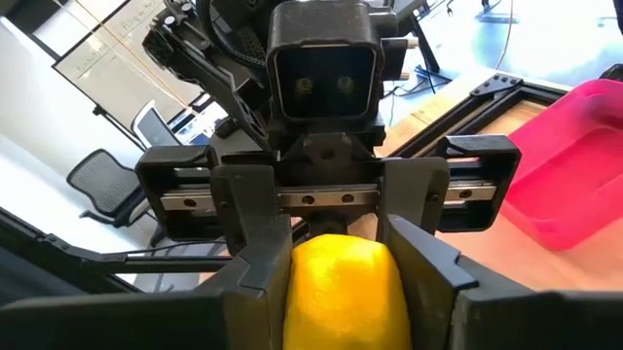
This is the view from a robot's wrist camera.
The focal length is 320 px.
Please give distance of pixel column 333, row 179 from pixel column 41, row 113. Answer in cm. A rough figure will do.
374
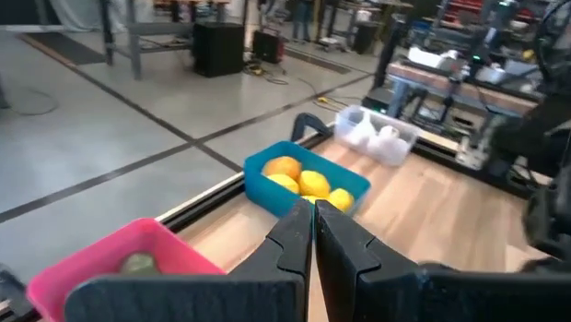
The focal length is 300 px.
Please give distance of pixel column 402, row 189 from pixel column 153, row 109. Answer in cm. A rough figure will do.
260
